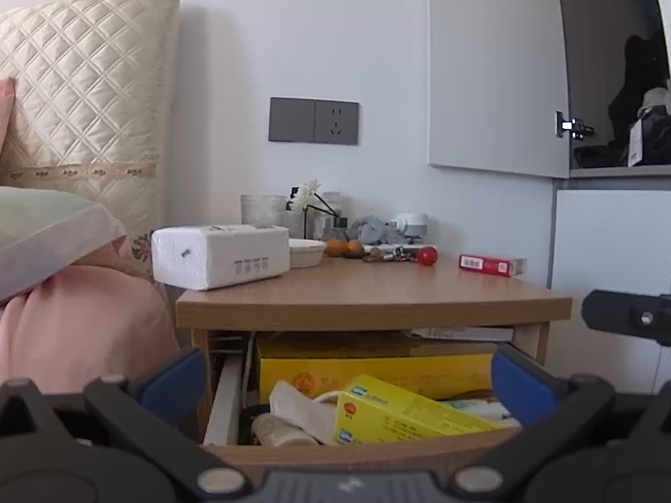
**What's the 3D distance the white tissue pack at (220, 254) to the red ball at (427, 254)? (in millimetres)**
340mm

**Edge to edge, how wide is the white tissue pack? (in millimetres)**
60mm

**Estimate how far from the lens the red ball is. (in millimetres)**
655mm

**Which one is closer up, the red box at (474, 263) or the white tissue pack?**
the white tissue pack

